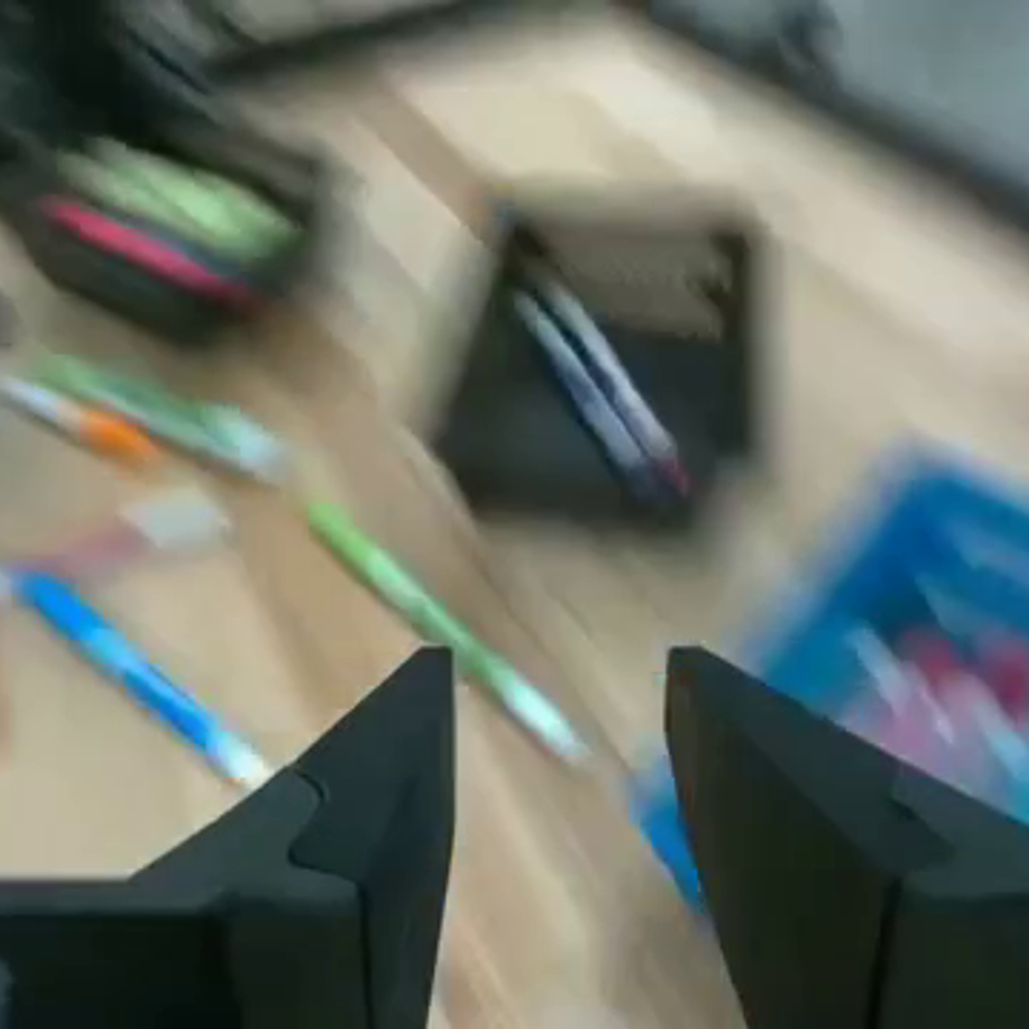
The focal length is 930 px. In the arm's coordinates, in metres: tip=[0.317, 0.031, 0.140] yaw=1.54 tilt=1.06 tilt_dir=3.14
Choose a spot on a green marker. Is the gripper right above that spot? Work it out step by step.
Green marker: pixel (370, 561)
Where the gripper would land: (539, 1011)
Gap right in the picture ≈ -0.053 m
Gap up in the picture ≈ 0.141 m
Picture right, in the arm's axes = (cos(yaw), sin(yaw)) = (cos(1.54), sin(1.54)) = (0.031, 1.000)
Picture up, in the arm's axes = (-sin(yaw), cos(yaw)) = (-1.000, 0.031)
Move = gap right · picture right + gap up · picture up = -0.053 · (0.031, 1.000) + 0.141 · (-1.000, 0.031) = (-0.143, -0.049) m
Goal = tip + move = (0.317, 0.031) + (-0.143, -0.049) = (0.174, -0.018) m
Distance to move = √((-0.143)² + (-0.049)²) = 0.151 m
Lined up (within 0.02 m)? 0.151 ≥ 0.02, so no
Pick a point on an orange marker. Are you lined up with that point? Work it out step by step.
Orange marker: pixel (104, 430)
Where the gripper would land: (539, 1011)
Gap right in the picture ≈ -0.170 m
Gap up in the picture ≈ 0.216 m
Picture right, in the arm's axes = (cos(yaw), sin(yaw)) = (cos(1.54), sin(1.54)) = (0.031, 1.000)
Picture up, in the arm's axes = (-sin(yaw), cos(yaw)) = (-1.000, 0.031)
Move = gap right · picture right + gap up · picture up = -0.170 · (0.031, 1.000) + 0.216 · (-1.000, 0.031) = (-0.221, -0.163) m
Goal = tip + move = (0.317, 0.031) + (-0.221, -0.163) = (0.096, -0.132) m
Distance to move = √((-0.221)² + (-0.163)²) = 0.275 m
Lined up (within 0.02 m)? 0.275 ≥ 0.02, so no
